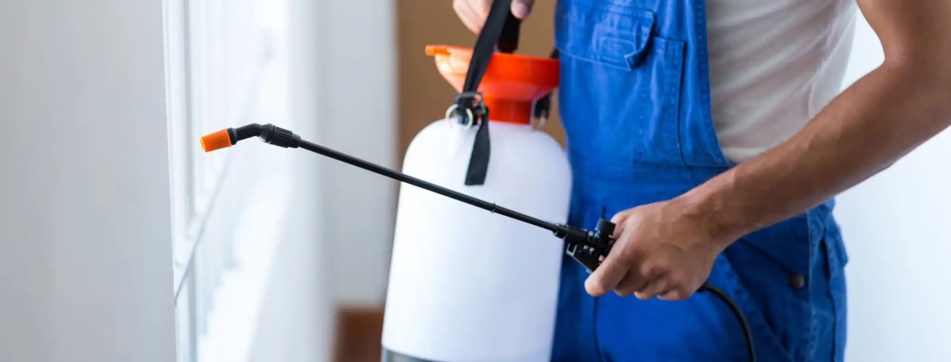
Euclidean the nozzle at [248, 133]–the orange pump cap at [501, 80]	0.6 meters.
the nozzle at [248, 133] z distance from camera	1.2 meters.
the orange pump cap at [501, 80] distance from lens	1.7 meters.
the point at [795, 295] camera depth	1.6 meters.
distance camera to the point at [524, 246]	1.7 meters.
